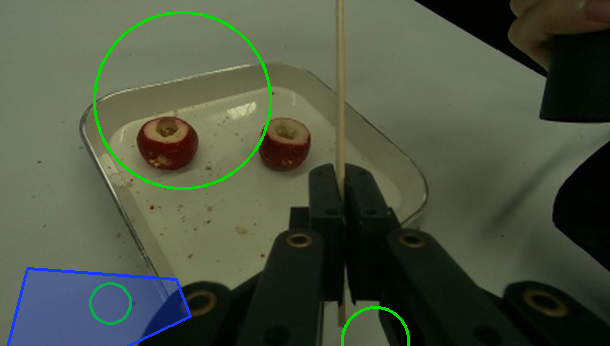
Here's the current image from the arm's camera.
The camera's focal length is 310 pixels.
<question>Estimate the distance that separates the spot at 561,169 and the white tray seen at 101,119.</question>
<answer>about 33.6 centimetres</answer>
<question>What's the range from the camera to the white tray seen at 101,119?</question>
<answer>about 16.5 centimetres</answer>
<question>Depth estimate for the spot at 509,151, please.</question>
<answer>about 25.7 centimetres</answer>
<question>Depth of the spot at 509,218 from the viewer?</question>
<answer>about 20.4 centimetres</answer>
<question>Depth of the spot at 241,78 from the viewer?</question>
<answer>about 21.7 centimetres</answer>
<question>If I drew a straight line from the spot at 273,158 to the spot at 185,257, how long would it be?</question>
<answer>about 6.7 centimetres</answer>
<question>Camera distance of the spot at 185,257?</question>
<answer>about 13.7 centimetres</answer>
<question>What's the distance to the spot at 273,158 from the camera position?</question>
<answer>about 17.2 centimetres</answer>
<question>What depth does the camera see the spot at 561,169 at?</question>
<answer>about 25.6 centimetres</answer>
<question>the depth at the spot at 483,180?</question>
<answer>about 22.5 centimetres</answer>
